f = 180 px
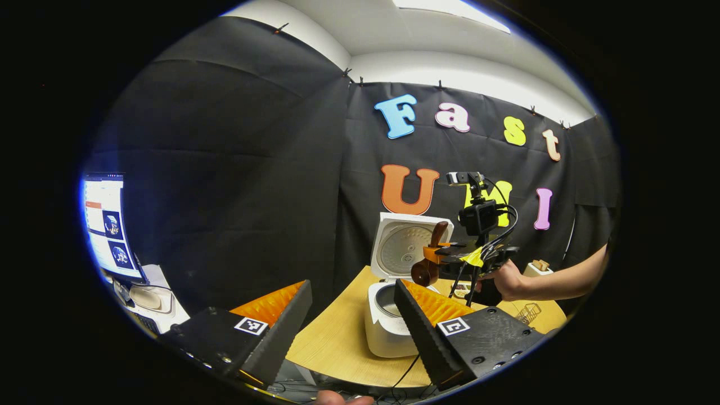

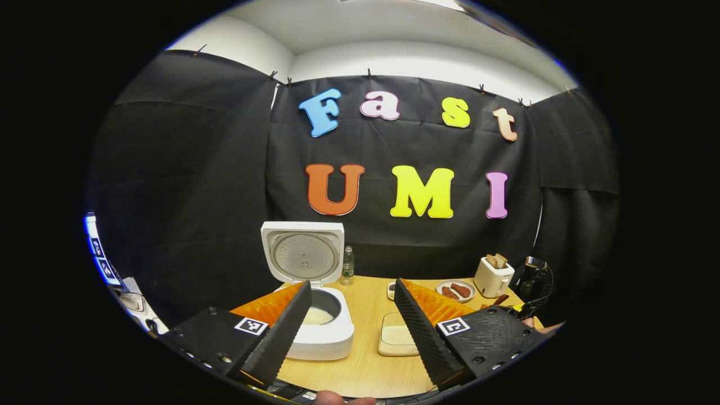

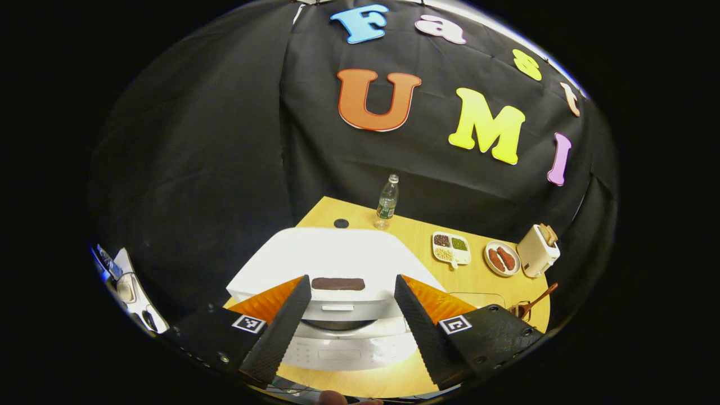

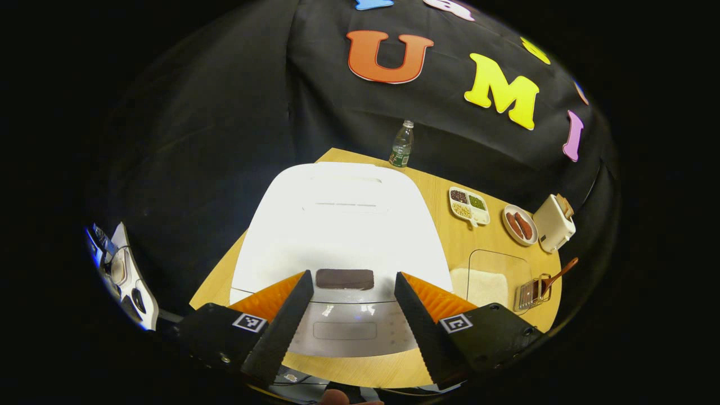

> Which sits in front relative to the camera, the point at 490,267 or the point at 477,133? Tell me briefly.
Should be the point at 490,267.
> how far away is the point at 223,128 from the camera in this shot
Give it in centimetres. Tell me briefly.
It's 42.9 centimetres away.
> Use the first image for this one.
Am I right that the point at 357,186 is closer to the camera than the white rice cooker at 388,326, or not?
no
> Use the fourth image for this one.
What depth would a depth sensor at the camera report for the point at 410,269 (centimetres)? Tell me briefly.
16.7 centimetres from the camera.
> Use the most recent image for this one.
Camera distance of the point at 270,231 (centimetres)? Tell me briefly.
The camera is 18.3 centimetres from the point at 270,231.
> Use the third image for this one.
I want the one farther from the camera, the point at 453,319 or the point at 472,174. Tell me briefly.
I think the point at 472,174.
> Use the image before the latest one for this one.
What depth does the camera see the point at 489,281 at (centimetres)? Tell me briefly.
The camera is 39.5 centimetres from the point at 489,281.
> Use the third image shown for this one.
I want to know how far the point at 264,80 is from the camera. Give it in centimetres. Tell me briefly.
I'd estimate 45.3 centimetres.
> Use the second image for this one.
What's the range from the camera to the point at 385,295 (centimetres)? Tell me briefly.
Roughly 61.6 centimetres.
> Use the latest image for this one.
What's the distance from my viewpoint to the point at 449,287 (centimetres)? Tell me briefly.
I'd say 14.9 centimetres.
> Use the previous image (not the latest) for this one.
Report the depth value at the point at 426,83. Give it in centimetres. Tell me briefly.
About 47.2 centimetres from the camera.
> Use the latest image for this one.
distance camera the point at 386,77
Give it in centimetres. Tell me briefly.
It's roughly 46.6 centimetres from the lens.
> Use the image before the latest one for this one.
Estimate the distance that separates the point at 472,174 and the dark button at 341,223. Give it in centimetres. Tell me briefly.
54.3 centimetres
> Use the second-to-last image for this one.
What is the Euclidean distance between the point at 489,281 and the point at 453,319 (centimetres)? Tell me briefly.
52.5 centimetres or so.
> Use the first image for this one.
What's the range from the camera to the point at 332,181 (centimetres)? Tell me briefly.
Somewhere near 93.3 centimetres.
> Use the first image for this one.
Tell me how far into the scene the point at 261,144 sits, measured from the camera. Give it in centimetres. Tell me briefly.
Roughly 58.8 centimetres from the viewpoint.
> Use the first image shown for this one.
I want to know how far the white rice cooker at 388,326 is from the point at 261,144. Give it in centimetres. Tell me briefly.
About 74.5 centimetres.
